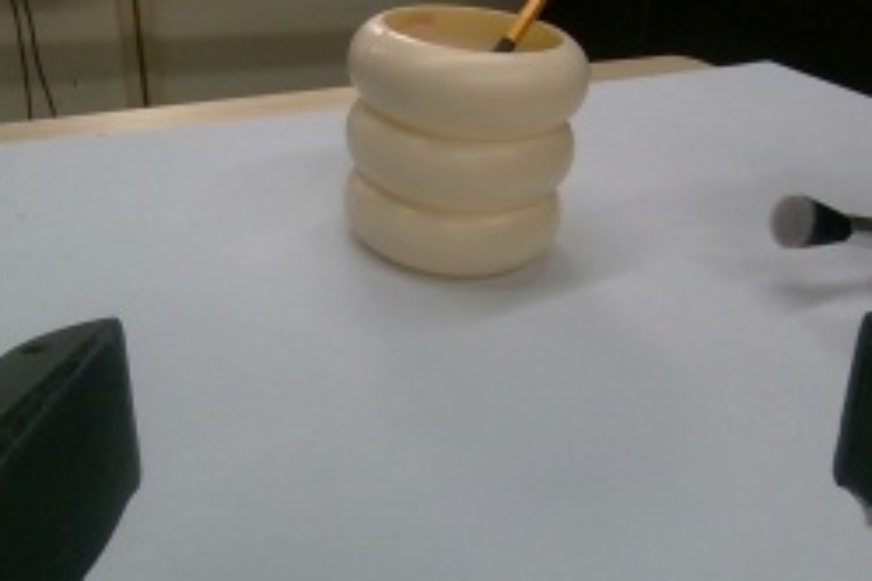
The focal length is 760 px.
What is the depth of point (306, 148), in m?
0.448
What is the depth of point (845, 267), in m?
0.376
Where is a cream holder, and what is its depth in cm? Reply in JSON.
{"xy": [457, 117], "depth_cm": 29.2}
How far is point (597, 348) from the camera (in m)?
0.302
